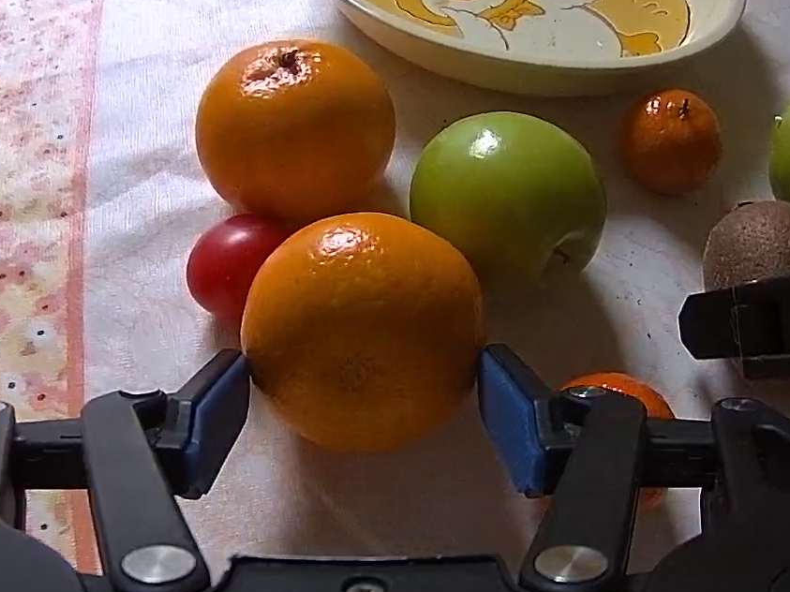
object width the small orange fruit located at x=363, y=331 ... 52 millimeters.
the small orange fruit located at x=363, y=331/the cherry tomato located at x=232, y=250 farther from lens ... The cherry tomato.
